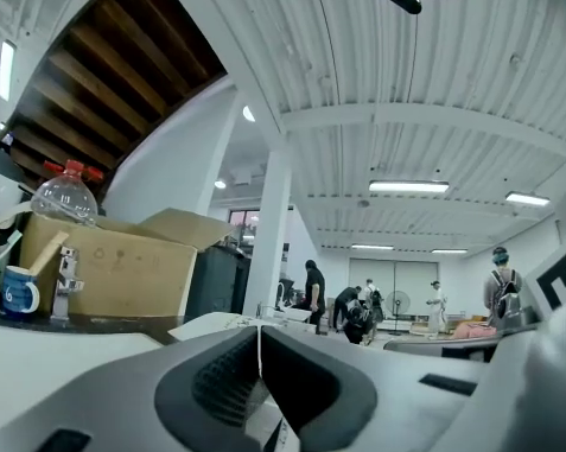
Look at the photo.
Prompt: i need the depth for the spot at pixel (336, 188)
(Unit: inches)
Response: About 123.6 inches.

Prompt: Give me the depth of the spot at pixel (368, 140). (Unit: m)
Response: About 2.069 meters.

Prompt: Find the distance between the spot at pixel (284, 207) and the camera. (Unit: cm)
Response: About 187.7 centimeters.

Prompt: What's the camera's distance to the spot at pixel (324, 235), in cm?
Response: About 470.0 centimeters.

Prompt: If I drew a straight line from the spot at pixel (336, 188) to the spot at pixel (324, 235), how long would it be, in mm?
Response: About 1816 millimeters.

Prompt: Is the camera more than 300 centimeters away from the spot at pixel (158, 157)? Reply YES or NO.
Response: NO.

